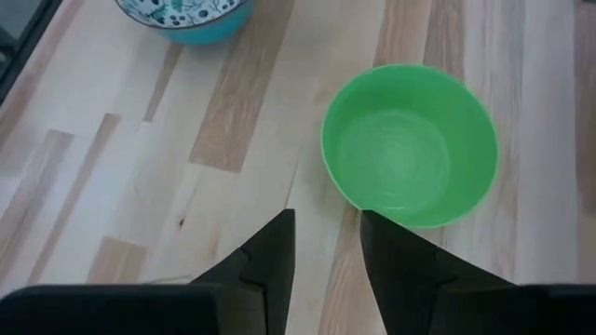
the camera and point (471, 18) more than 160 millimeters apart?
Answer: Yes.
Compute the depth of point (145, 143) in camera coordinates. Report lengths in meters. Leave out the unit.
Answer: 0.257
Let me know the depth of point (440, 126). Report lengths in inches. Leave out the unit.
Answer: 9.6
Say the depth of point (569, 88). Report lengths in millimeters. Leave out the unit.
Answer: 261
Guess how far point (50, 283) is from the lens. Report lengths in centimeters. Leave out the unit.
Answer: 22.6
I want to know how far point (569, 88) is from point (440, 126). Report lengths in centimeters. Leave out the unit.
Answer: 12.8
